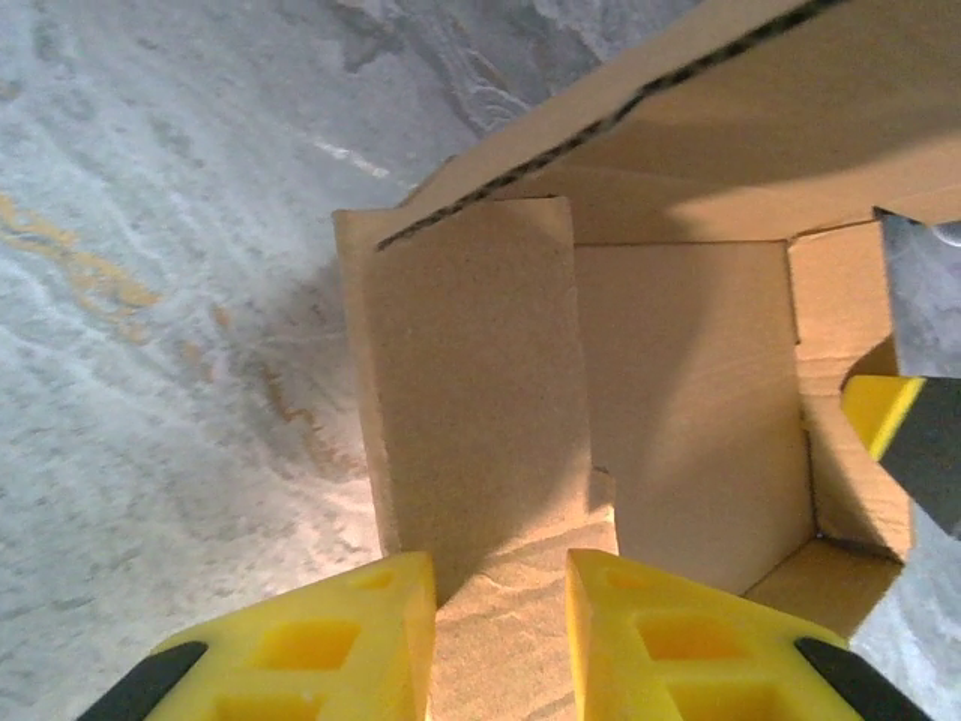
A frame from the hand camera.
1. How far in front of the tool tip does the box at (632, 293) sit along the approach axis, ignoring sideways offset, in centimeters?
In the gripper's forward direction, the gap from the tips to the box at (632, 293) measures 10.3 centimeters.
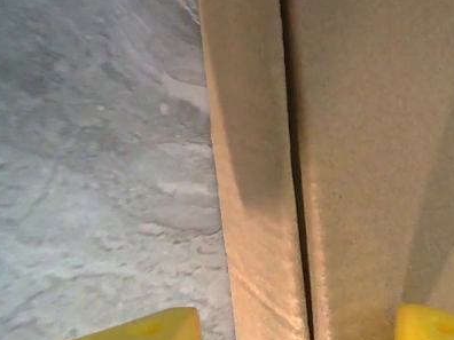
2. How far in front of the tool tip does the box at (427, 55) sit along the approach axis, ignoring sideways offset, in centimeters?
In the gripper's forward direction, the gap from the tips to the box at (427, 55) measures 2.7 centimeters.
